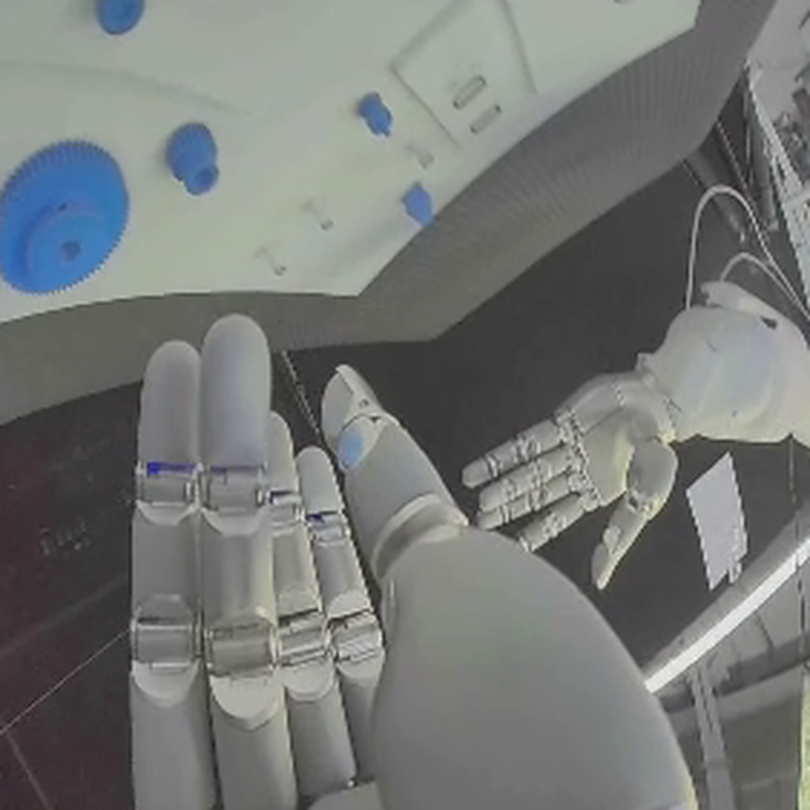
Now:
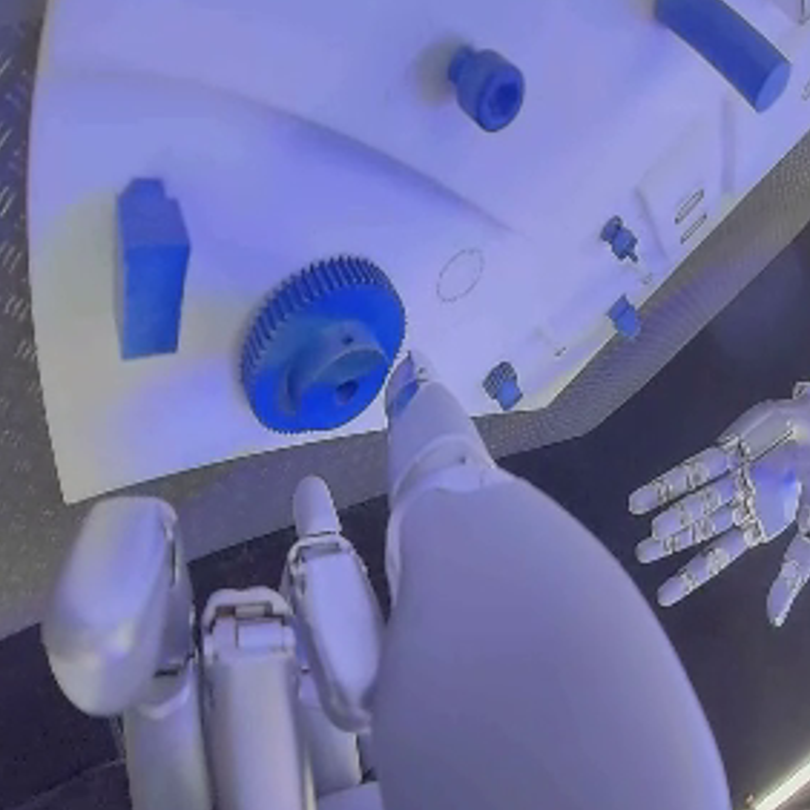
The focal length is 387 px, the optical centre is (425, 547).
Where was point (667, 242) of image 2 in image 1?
[454, 129]
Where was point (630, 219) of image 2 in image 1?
[392, 97]
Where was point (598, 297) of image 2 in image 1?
[372, 176]
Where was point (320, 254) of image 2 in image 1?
[44, 141]
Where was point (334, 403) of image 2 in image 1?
[60, 264]
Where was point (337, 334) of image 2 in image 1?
[55, 204]
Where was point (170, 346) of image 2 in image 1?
out of view
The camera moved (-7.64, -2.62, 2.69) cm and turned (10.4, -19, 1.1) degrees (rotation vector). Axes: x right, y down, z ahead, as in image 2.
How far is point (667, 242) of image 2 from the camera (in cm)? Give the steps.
Same point in image 1: (454, 129)
Lens distortion: too large to triangulate
Depth ≈ 19.9 cm
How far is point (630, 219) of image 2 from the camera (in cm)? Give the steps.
Same point in image 1: (392, 97)
Lens distortion: too large to triangulate
Depth ≈ 17.0 cm
